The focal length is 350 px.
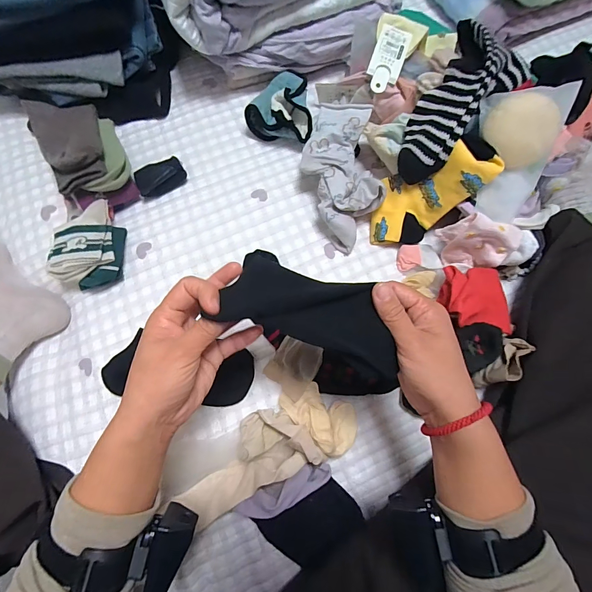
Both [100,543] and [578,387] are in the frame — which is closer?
[100,543]

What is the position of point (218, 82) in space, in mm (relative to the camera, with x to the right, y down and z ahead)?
(-139, -383, 620)

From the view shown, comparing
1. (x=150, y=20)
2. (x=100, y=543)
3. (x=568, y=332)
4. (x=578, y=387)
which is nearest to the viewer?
(x=100, y=543)

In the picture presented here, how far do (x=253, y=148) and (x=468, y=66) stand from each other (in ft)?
1.053

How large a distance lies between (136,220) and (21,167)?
0.226m

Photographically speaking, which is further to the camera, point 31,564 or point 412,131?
point 412,131

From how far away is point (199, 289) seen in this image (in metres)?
0.275

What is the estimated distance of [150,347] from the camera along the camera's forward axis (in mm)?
268

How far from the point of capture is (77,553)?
245mm

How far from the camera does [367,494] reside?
414mm

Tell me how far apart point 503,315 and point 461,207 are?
146 mm

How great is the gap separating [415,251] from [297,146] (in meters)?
0.263

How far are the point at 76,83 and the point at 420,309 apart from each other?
2.055ft

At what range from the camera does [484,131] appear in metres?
0.434

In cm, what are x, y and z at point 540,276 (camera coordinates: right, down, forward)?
(31.4, -2.6, 44.4)

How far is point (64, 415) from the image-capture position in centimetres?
44.9

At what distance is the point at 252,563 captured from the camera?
39.7 cm

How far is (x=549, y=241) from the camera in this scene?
0.451 m

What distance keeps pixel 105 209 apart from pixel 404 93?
1.532 ft

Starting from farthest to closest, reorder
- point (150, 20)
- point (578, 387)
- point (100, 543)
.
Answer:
point (150, 20) > point (578, 387) > point (100, 543)

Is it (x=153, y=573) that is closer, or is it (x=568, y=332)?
(x=153, y=573)

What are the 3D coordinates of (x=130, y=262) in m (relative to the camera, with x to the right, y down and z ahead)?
(-0.241, -0.048, 0.503)

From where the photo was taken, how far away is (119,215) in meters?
0.533
